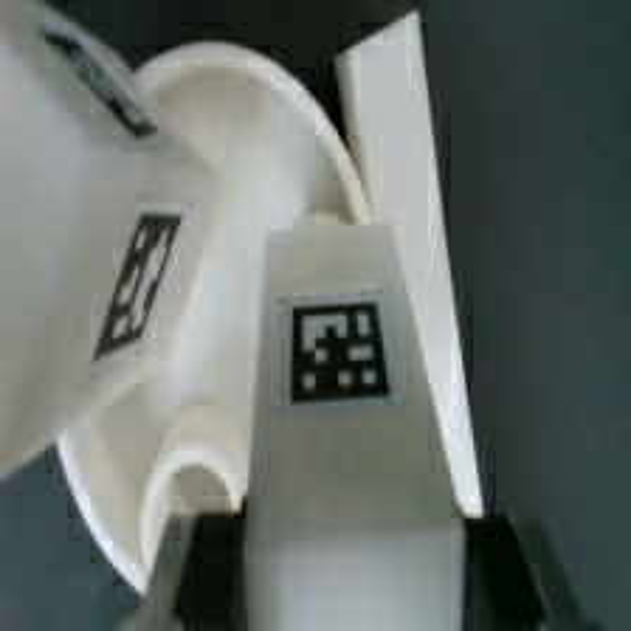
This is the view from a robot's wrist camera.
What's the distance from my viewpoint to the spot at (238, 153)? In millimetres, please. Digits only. 149
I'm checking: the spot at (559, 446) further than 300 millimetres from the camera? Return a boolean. False
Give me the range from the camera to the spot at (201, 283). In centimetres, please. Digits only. 15
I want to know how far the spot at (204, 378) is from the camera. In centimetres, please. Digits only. 16
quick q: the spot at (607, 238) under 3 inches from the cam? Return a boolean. False
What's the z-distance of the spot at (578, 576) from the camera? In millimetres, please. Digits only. 199
